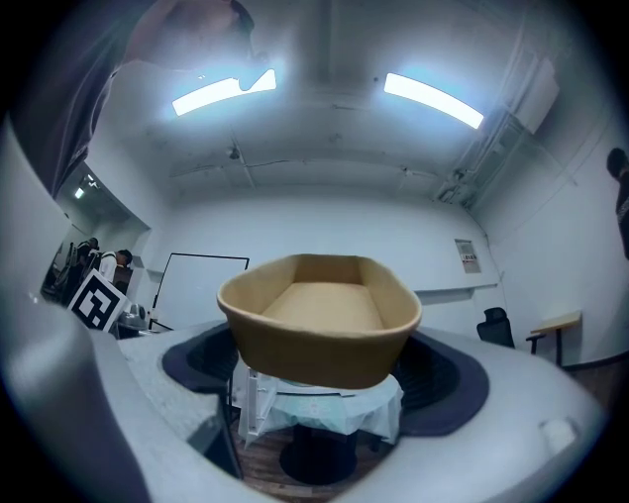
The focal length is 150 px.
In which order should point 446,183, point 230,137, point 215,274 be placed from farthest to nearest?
point 446,183, point 230,137, point 215,274

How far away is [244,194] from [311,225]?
127.5cm

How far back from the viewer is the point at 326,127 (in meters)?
1.603

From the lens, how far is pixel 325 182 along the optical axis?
87.63 inches

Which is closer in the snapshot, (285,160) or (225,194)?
(285,160)

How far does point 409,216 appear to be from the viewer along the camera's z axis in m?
1.982

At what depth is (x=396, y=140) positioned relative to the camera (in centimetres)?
162.5

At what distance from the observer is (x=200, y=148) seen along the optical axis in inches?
67.54

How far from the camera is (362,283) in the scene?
14.7 centimetres

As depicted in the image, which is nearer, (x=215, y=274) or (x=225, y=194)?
(x=215, y=274)

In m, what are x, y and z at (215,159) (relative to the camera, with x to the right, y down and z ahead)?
(-1.595, -1.469, 1.914)

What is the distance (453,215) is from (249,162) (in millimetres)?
3447

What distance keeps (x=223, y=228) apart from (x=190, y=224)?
69.3 cm

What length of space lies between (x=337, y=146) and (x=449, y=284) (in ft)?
7.895

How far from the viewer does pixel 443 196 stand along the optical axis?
208.0cm

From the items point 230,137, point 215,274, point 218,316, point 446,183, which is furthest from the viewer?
point 446,183

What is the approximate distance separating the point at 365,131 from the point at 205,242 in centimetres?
263.7

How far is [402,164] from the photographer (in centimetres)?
178.2

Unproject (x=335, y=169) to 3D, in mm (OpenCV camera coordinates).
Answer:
(304, -1201, 2014)

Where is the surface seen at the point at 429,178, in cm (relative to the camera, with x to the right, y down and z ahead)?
(186.2, -117.8, 191.5)

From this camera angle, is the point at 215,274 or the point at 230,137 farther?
the point at 230,137

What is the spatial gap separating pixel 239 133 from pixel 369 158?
6.180 feet

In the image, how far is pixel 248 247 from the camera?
176.6 centimetres
